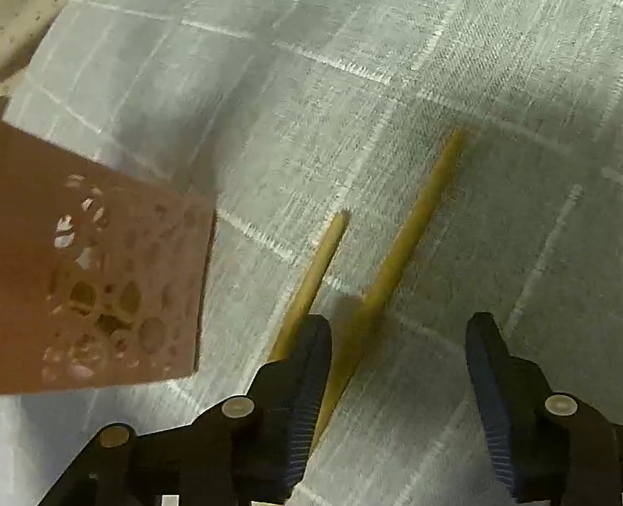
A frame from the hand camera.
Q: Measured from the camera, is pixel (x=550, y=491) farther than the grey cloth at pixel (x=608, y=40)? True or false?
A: false
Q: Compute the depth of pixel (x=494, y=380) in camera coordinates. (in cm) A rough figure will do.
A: 8 cm.
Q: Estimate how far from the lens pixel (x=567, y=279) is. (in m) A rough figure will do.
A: Roughly 0.11 m.
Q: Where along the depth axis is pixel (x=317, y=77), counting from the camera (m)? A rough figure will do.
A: The camera is 0.16 m from pixel (x=317, y=77).
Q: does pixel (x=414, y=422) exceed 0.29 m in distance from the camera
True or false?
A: false
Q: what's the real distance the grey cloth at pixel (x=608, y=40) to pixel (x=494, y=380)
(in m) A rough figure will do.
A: Roughly 0.13 m in a straight line.
